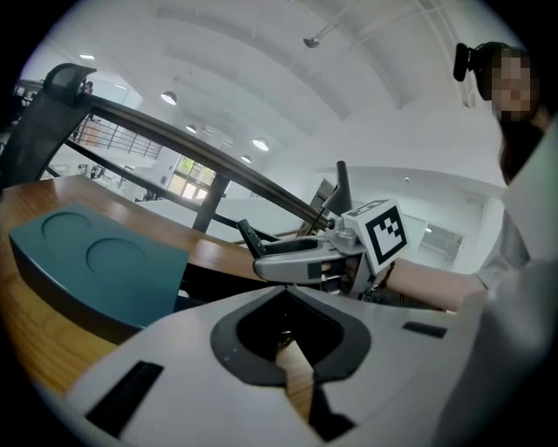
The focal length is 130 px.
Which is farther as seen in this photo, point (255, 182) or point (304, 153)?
point (304, 153)

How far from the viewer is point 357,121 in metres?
2.176

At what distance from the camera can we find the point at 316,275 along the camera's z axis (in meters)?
0.136

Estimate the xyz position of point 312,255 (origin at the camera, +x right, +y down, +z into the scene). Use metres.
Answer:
(0.035, 0.035, 0.142)

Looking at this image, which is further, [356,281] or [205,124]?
[205,124]

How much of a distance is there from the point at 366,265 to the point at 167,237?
41.8 centimetres

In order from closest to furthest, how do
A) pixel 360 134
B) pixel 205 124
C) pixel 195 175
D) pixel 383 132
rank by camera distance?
1. pixel 383 132
2. pixel 360 134
3. pixel 205 124
4. pixel 195 175

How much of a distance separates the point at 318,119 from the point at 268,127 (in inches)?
75.55

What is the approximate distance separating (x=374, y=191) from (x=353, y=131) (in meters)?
1.801

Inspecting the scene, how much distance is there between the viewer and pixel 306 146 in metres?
3.698

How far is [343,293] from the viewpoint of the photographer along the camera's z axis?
0.144 metres

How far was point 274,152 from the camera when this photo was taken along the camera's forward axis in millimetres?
5428

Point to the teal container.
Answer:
(95, 267)

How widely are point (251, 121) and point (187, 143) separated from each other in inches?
203.55

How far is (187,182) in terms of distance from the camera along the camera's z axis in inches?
236.24

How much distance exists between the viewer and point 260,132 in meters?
4.502

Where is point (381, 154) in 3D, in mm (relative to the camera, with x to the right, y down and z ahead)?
(1523, -1043, 1581)

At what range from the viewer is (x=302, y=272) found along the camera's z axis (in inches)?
5.34
